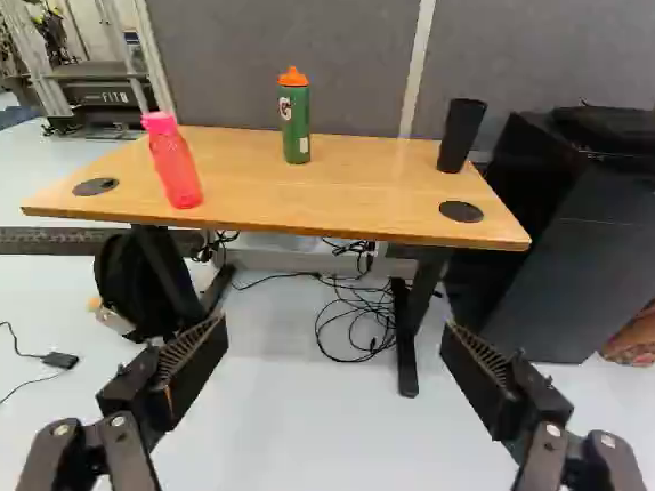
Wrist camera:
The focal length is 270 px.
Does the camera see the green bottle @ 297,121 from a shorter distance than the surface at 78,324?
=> Yes.
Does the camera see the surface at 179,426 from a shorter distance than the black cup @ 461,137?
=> No.
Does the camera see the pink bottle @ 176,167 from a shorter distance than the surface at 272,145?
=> Yes.
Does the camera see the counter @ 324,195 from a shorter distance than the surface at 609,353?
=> Yes.
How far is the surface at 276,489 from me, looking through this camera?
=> The surface at 276,489 lies at roughly 0.721 metres from the camera.
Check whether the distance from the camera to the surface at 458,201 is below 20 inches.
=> No.
